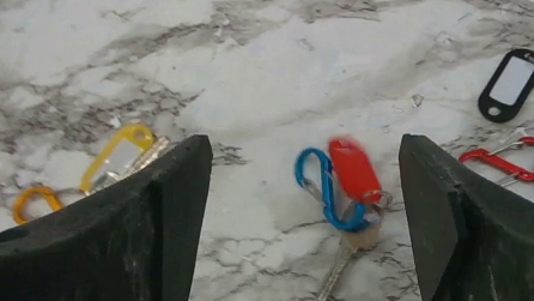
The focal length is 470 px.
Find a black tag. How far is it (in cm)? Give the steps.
Location: (507, 90)
Endpoints: (494, 75), (527, 95)
Apparent size = √((527 − 494)² + (95 − 75)²) = 39 px
Real size ≈ 2.1 cm
Distance = focal length × real size ÷ apparent size = 470 × 2.1 ÷ 39 = 25.3 cm
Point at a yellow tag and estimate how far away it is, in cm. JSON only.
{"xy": [131, 140], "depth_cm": 27.6}
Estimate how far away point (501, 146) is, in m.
0.247
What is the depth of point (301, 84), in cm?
28.5
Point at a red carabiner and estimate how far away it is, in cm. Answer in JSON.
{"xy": [483, 155], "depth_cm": 24.1}
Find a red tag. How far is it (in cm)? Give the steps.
Location: (357, 179)
Endpoints: (336, 178), (370, 163)
Apparent size = √((370 − 336)² + (178 − 163)²) = 37 px
Real size ≈ 1.9 cm
Distance = focal length × real size ÷ apparent size = 470 × 1.9 ÷ 37 = 24.1 cm
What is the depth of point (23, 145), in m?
0.294
